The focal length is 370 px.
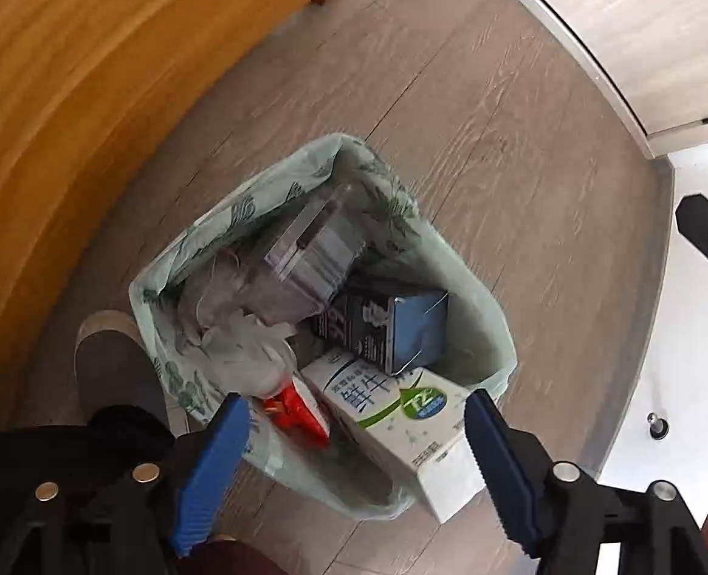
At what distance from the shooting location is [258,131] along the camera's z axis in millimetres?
427

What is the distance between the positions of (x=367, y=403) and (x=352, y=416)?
0.050 feet

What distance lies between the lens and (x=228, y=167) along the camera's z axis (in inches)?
16.24

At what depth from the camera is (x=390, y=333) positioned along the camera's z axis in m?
0.274

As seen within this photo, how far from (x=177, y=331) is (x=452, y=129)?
0.479m

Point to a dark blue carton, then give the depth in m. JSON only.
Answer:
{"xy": [397, 328], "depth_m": 0.272}

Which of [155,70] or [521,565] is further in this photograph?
[521,565]

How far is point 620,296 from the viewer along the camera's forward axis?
2.236ft

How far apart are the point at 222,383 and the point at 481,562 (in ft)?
2.005

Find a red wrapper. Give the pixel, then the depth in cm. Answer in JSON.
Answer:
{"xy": [299, 410], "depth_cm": 30.2}

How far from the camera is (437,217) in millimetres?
510

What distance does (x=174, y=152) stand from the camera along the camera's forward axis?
388 millimetres

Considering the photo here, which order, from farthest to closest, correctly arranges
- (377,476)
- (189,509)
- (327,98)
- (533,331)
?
(533,331) → (327,98) → (377,476) → (189,509)

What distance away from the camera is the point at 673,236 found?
68.4cm

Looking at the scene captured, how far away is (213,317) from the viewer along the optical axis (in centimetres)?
32.6

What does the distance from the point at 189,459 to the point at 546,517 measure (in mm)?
83

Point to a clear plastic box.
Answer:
(311, 253)

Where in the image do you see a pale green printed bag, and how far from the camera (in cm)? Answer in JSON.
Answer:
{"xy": [408, 216], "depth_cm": 26.6}

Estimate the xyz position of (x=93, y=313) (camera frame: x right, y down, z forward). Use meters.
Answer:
(-0.293, 0.026, 0.347)

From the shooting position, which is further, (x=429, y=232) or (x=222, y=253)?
(x=222, y=253)

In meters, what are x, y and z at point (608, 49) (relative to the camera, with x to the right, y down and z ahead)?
(0.619, -0.592, 0.616)
